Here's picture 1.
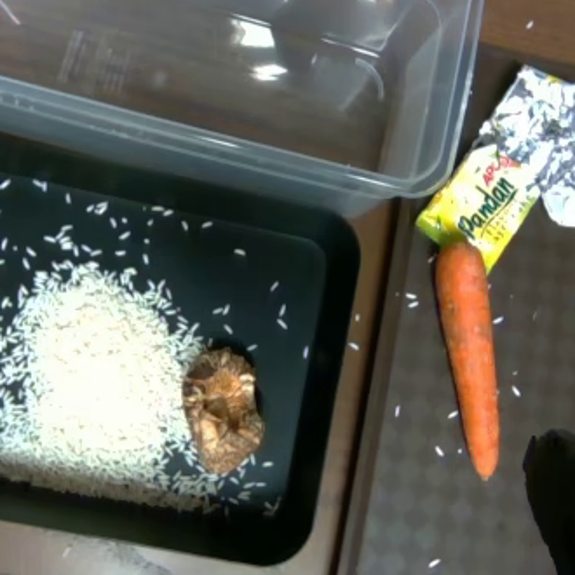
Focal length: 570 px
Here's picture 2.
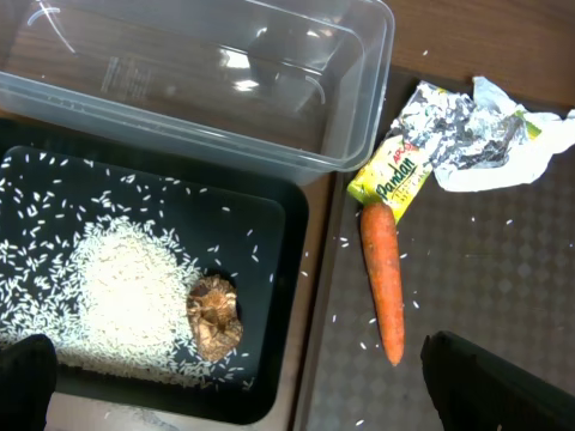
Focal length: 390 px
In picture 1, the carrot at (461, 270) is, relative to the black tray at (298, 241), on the right.
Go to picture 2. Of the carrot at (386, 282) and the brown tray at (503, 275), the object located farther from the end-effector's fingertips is the brown tray.
